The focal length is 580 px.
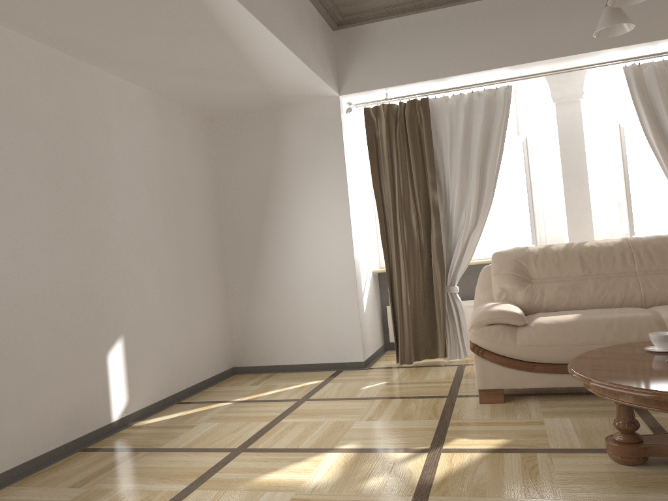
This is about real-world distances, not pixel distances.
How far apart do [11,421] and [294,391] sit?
191cm

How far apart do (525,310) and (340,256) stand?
1.64 m

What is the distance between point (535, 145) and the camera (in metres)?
5.40

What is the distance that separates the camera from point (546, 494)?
6.95ft

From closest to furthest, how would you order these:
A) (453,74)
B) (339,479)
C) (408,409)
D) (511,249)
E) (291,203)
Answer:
(339,479) < (408,409) < (511,249) < (453,74) < (291,203)

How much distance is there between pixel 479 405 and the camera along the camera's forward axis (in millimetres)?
3390

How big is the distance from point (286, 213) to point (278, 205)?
0.10 m

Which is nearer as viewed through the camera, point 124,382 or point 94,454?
point 94,454

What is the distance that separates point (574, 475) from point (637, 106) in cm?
323

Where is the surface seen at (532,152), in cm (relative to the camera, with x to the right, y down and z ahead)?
(186, -91, 541)

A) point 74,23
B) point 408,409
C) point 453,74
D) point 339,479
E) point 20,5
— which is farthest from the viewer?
point 453,74

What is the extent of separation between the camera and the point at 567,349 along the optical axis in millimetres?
3252

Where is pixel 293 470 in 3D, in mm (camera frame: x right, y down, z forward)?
(-181, 989, 2608)

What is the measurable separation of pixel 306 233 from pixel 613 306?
8.01ft

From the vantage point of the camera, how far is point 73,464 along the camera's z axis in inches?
118

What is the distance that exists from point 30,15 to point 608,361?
126 inches

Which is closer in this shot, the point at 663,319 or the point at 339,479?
the point at 339,479

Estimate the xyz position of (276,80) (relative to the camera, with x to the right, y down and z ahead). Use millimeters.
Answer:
(-430, -1267, 4313)

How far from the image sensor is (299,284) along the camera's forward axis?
499cm

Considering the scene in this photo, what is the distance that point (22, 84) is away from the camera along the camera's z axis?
3112 mm

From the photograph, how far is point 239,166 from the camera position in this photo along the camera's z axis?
5129 millimetres

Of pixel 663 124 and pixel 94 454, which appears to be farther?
pixel 663 124

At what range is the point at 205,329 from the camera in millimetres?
4743
